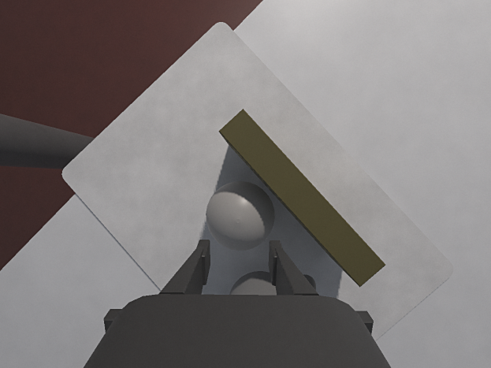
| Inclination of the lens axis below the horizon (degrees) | 88 deg |
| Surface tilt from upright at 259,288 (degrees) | 1 deg |
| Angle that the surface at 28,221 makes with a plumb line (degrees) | 90 deg |
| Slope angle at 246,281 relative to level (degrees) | 89 deg |
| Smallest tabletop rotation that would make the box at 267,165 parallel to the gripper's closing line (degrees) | 47 deg |
